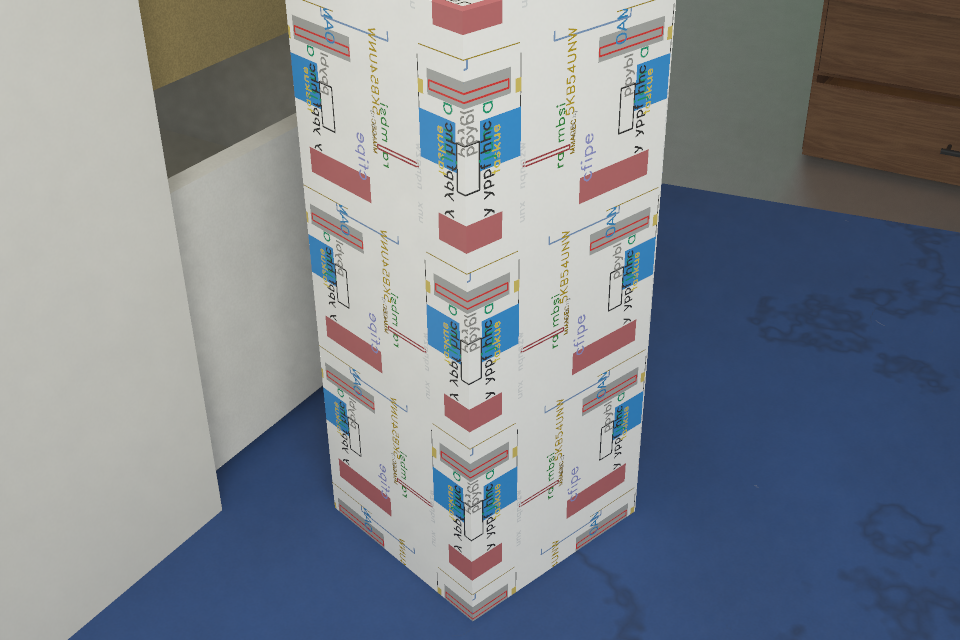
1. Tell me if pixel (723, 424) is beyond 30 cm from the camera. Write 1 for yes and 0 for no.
1
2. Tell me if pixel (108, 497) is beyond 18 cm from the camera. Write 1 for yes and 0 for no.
1
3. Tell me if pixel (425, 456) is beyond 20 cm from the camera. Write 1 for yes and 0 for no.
1
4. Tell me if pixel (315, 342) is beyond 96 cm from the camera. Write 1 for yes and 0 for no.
0
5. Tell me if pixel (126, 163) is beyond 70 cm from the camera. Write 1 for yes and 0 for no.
0
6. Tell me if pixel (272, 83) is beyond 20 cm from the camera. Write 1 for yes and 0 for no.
1
